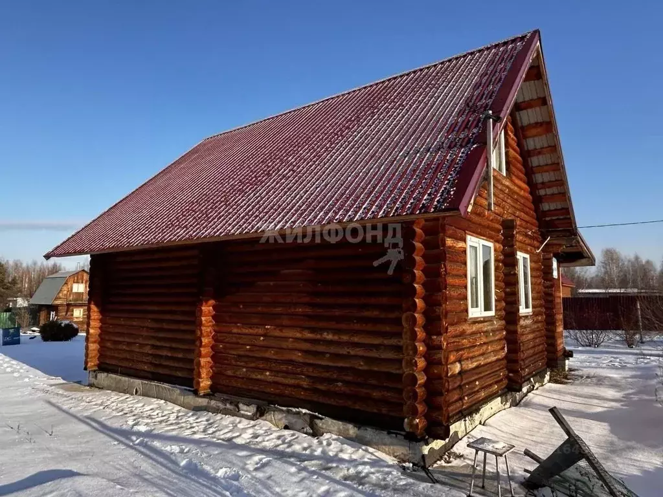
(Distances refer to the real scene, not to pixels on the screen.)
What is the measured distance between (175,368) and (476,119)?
7311 mm

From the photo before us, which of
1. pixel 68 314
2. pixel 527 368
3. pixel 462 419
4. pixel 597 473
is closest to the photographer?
pixel 597 473

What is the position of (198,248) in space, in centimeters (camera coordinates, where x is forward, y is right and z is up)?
(863, -253, -1)

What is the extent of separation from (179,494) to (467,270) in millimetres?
4858

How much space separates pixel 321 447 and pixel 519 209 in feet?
21.5

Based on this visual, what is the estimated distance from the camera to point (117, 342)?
10.7m

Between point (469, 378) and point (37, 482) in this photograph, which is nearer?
point (37, 482)

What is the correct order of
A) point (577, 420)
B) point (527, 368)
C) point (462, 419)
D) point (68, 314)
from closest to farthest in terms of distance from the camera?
point (462, 419) → point (577, 420) → point (527, 368) → point (68, 314)

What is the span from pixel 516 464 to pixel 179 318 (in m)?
6.49

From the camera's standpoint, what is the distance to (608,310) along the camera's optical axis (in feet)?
86.4

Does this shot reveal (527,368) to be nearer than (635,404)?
No

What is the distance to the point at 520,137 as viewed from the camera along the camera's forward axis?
31.9 ft

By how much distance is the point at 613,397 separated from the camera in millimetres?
9234

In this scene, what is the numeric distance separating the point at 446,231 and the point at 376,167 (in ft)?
5.30

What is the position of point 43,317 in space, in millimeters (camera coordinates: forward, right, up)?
(38469, -24356, -5836)

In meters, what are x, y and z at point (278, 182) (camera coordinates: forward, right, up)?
(8.52, -0.99, 1.23)

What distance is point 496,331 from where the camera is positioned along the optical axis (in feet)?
26.7

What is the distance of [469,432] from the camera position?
6.80 meters

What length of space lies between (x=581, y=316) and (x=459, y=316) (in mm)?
24103

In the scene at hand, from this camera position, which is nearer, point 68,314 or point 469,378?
point 469,378

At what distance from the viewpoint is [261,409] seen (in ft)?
24.3

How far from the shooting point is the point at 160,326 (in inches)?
378

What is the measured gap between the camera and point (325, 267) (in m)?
6.95
